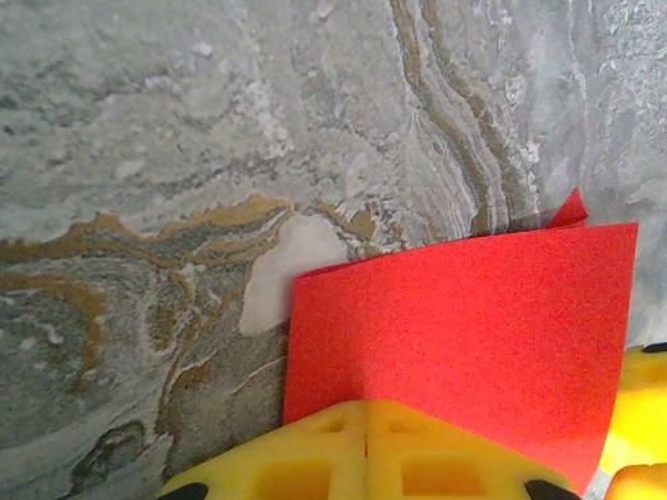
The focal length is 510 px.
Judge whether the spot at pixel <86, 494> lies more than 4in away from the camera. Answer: no
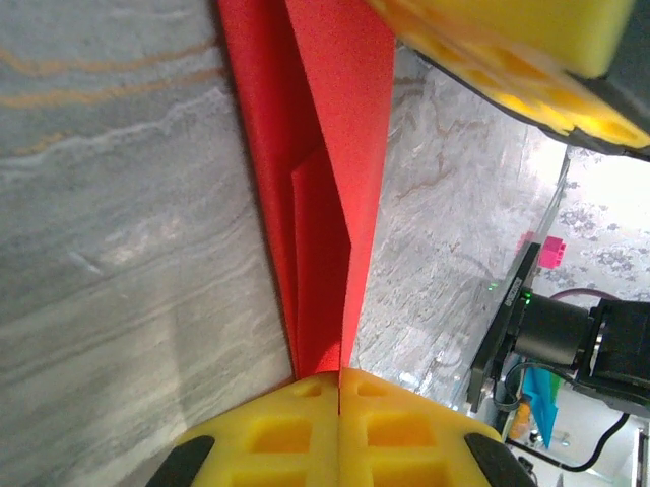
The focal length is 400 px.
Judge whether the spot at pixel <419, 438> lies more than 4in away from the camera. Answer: no
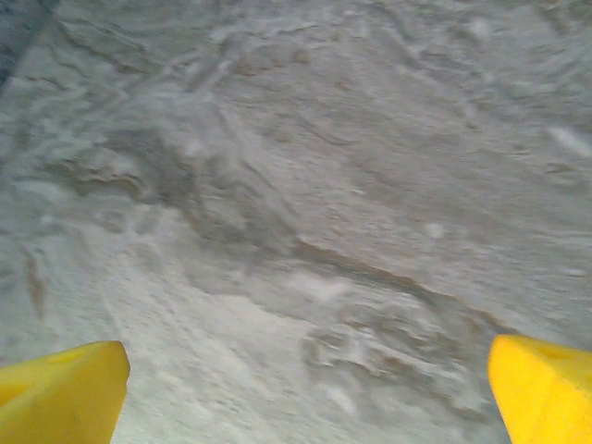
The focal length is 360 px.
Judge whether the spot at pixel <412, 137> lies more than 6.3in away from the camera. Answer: yes
